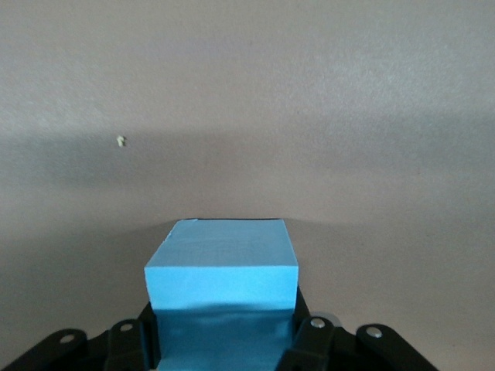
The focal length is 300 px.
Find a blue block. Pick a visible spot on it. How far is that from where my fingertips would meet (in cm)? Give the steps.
Where the fingertips would meet: at (229, 295), depth ≈ 16.4 cm
Blue block: at (220, 276), depth ≈ 12.0 cm
Ahead = object depth − fingertip depth = 12.0 − 16.4 = -4.4 cm
Right of the fingertips ≈ -0.1 cm
Down from the fingertips ≈ -2.4 cm
Straight-line distance = √(ahead² + right² + down²) = √((-4.4)² + (-0.1)² + (-2.4)²) = 5.0 cm
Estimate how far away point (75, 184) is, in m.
0.172
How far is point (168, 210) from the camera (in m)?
0.176
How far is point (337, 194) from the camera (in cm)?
17.7
